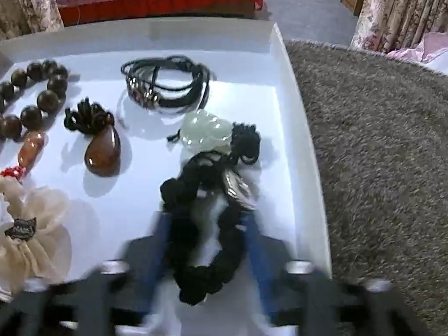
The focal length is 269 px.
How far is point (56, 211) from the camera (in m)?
0.138
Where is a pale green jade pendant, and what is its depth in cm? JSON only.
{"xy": [209, 129], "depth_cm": 17.1}
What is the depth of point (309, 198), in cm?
12.5
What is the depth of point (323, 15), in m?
2.069
